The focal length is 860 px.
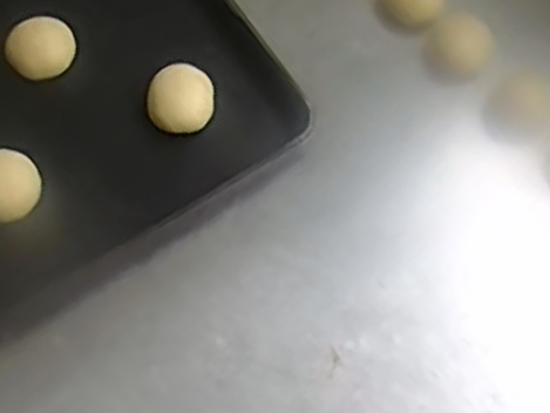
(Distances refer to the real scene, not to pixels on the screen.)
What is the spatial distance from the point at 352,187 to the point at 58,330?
259mm

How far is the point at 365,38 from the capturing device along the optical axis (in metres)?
0.770

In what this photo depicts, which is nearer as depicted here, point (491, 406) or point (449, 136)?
point (491, 406)

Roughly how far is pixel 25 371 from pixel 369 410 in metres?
0.257

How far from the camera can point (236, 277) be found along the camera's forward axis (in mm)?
678

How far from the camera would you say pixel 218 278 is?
677 millimetres

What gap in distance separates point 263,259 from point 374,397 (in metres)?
0.134

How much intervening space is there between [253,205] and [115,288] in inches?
5.09

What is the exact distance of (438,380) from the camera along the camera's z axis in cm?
65.5

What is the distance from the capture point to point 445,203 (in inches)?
27.81

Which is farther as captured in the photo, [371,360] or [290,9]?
[290,9]

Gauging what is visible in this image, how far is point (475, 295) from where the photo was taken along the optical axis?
67.9 centimetres

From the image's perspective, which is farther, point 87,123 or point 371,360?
point 87,123

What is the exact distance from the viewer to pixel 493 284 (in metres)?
0.683

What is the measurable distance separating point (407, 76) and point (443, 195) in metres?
0.116

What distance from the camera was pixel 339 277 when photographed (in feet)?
2.244

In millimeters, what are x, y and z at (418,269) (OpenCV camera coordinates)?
(113, 49, 687)

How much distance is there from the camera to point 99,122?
0.727m

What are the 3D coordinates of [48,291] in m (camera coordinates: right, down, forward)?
(-0.175, 0.065, 0.668)

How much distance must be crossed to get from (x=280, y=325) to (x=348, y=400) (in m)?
0.075

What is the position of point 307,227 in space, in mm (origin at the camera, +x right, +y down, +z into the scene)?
(26, 16, 697)
